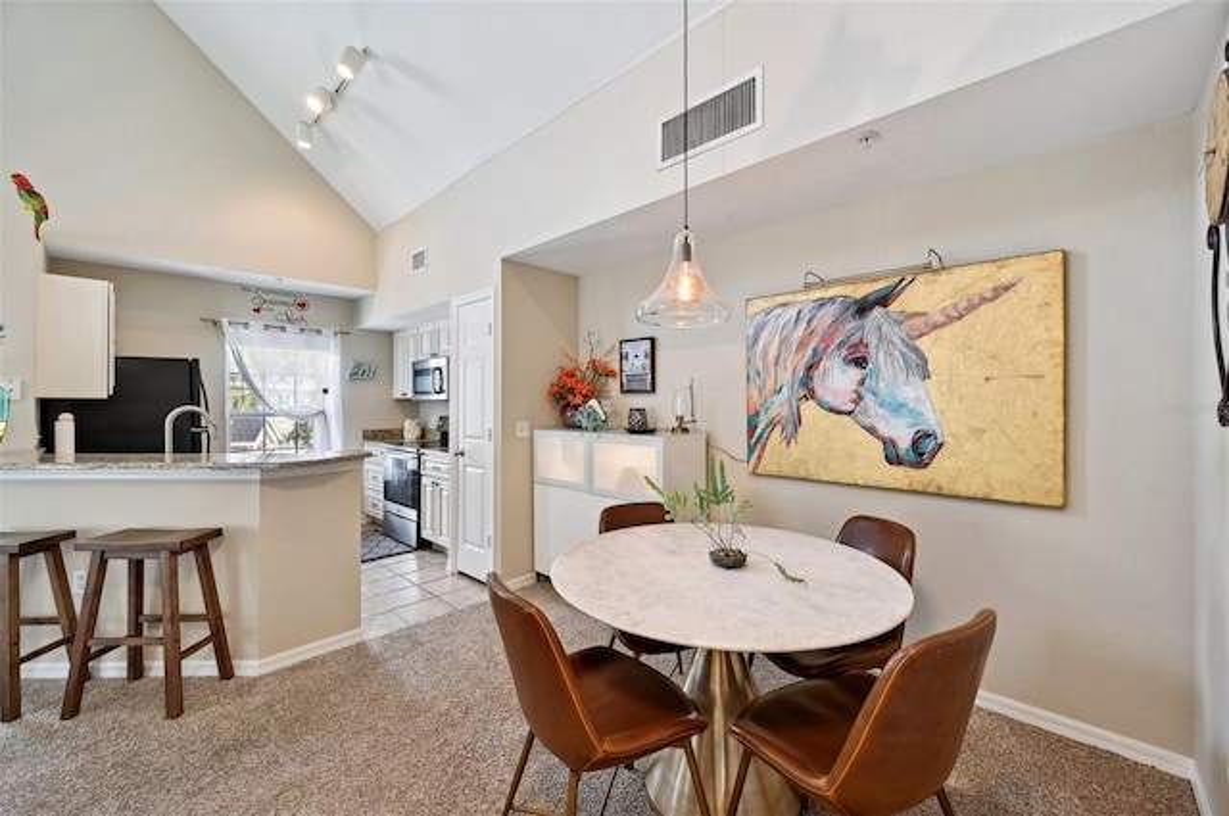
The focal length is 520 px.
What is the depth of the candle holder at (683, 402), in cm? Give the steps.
Opposite edges: (689, 379), (688, 432)
Real size ~ 35.6 cm
Apparent size = sqrt((689 - 688)**2 + (432 - 379)**2) = 53 px
Depth = focal length * real size / apparent size = 520 * 35.6 / 53 = 349.3 cm
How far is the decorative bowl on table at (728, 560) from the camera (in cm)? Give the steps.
Opposite edges: (708, 557), (747, 558)
Real size ~ 13.6 cm
Apparent size = sqrt((747 - 708)**2 + (558 - 557)**2) = 39 px
Depth = focal length * real size / apparent size = 520 * 13.6 / 39 = 181.3 cm
